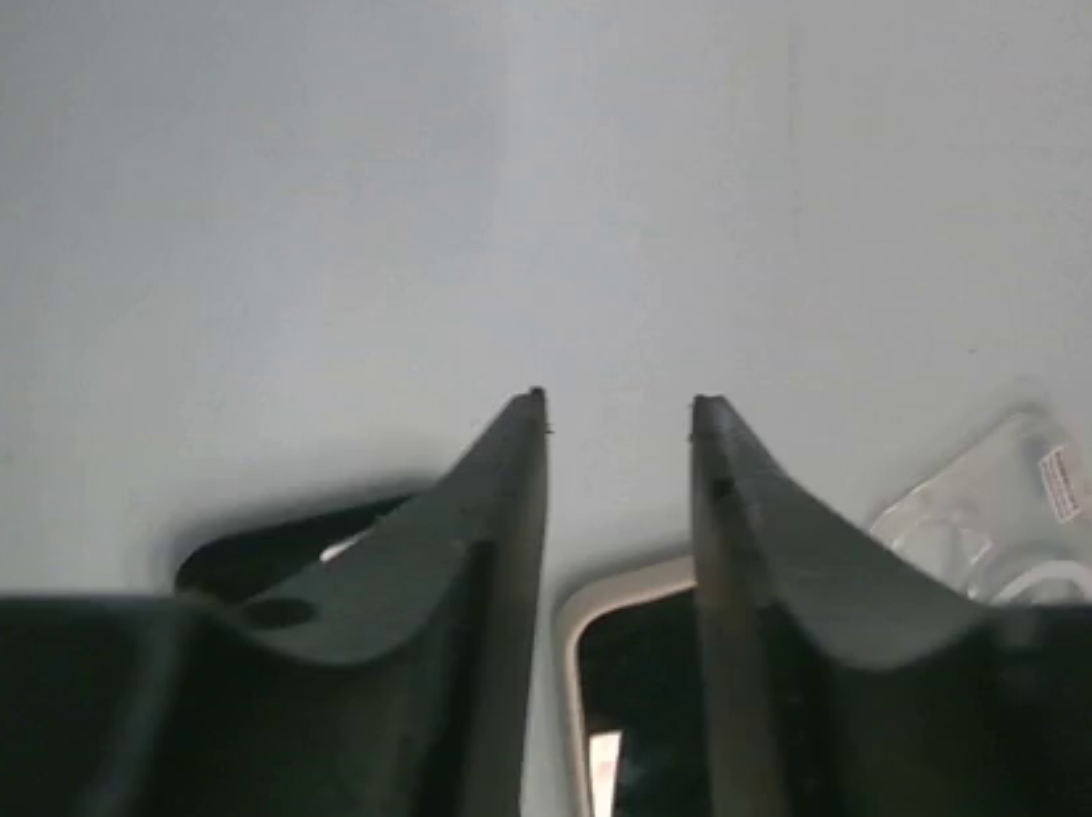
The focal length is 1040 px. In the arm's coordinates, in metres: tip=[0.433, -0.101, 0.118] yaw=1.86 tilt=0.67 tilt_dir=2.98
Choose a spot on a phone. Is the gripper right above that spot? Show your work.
Phone: at (627, 627)
Where the gripper would land: (475, 248)
Offset right in the image ~ 0.035 m
Offset up in the image ~ -0.107 m
Image right, in the arm's axes = (cos(yaw), sin(yaw)) = (cos(1.86), sin(1.86)) = (-0.285, 0.958)
Image up, in the arm's axes = (-sin(yaw), cos(yaw)) = (-0.958, -0.285)
Move = offset right * image right + offset up * image up = 0.035 * (-0.285, 0.958) + (-0.107) * (-0.958, -0.285) = (0.093, 0.064) m
Goal = tip + move = (0.433, -0.101) + (0.093, 0.064) = (0.526, -0.037) m
Length of the move = sqrt(0.093**2 + 0.064**2) = 0.113 m
Lined up (within 0.02 m)? 0.113 >= 0.02, so no
